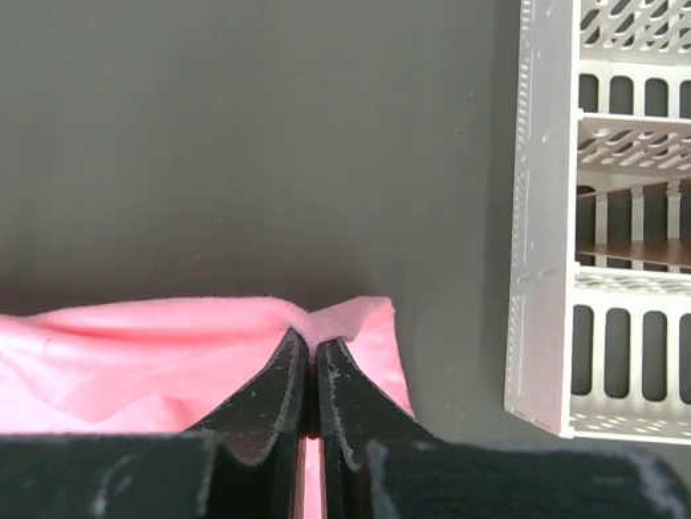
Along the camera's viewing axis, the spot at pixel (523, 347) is 314 mm out.
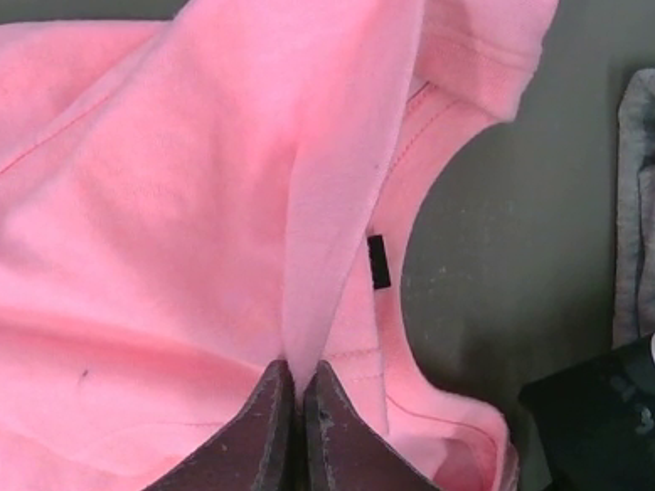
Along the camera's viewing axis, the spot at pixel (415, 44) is 171 mm out.
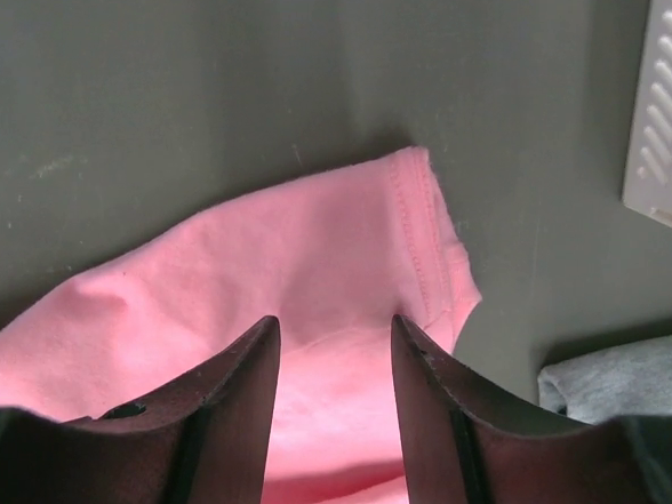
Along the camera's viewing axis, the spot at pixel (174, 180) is 143 mm out.
